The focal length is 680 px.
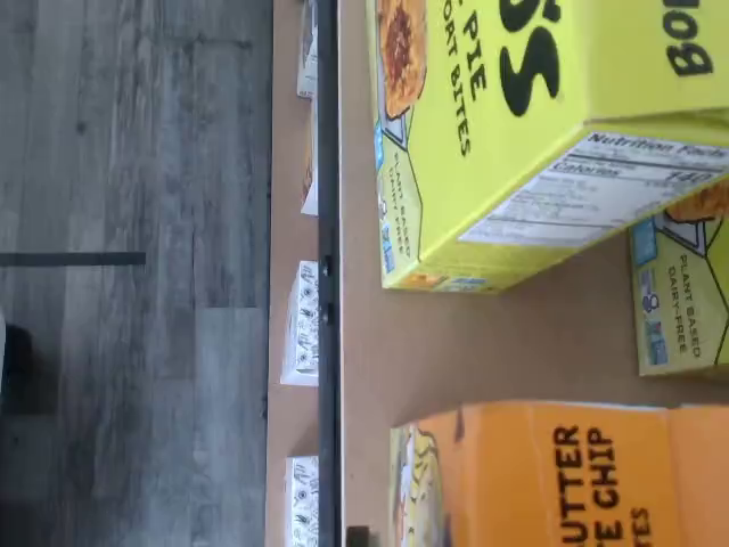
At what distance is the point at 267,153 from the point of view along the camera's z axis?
1.038 meters

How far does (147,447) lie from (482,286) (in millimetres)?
757

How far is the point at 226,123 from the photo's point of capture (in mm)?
1038

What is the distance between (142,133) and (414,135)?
2.885ft

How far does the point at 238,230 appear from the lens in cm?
100.1

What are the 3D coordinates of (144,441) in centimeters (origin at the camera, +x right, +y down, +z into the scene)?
(-30.3, 20.5, 90.9)

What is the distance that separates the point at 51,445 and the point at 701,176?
0.914m

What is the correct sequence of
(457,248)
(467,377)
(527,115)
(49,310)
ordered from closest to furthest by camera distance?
1. (527,115)
2. (457,248)
3. (467,377)
4. (49,310)

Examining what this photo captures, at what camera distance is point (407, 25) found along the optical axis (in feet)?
0.763

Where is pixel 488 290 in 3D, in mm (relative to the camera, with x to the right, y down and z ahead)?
(45, 2, 273)

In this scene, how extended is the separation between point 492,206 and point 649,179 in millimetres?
38

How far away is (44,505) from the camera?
34.46 inches

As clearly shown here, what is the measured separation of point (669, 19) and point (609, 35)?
0.043ft

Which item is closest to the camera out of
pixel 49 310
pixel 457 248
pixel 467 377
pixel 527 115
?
pixel 527 115

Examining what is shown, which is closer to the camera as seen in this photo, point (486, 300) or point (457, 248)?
point (457, 248)

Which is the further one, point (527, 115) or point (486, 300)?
point (486, 300)

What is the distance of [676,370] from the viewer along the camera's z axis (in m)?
0.261

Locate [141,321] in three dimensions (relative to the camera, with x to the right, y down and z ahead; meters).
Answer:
(-0.319, 0.049, 0.947)

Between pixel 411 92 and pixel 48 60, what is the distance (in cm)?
97.1

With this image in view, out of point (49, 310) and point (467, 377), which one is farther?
point (49, 310)

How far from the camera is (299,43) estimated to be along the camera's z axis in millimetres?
1000

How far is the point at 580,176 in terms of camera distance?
158 millimetres

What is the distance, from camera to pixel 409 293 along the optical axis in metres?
0.273
